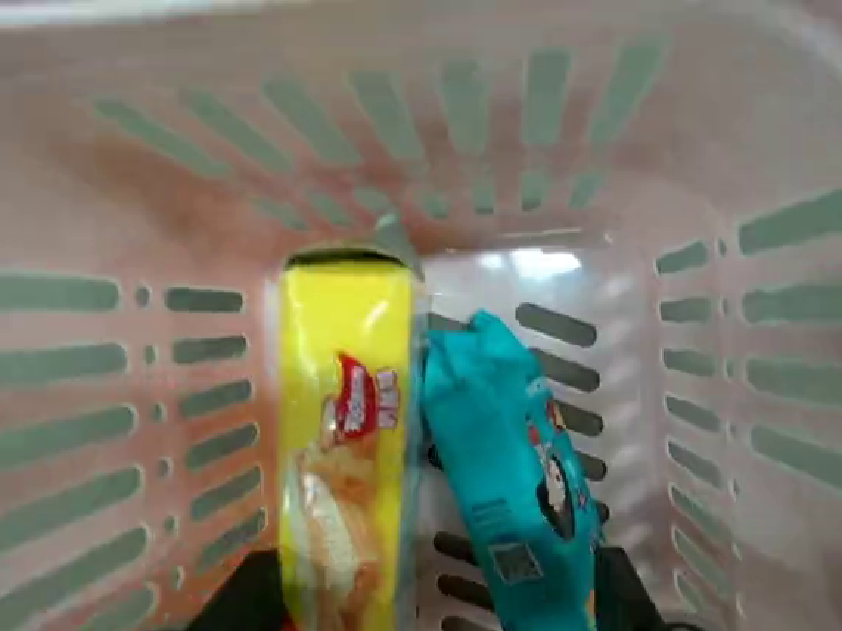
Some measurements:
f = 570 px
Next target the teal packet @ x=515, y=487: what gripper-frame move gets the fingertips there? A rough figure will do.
right by 0.02 meters / up by 0.01 meters / forward by 0.03 meters

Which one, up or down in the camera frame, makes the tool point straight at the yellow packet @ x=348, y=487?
up

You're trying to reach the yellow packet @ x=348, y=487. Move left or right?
left

